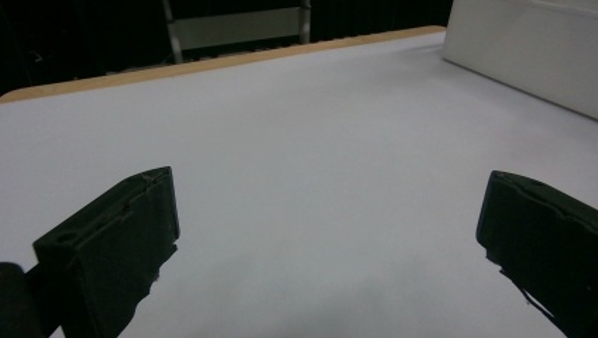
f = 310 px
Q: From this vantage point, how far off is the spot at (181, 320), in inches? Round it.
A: 6 inches.
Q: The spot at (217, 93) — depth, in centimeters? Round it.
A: 35 centimeters.
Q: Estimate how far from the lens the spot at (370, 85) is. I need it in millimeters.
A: 377 millimeters.
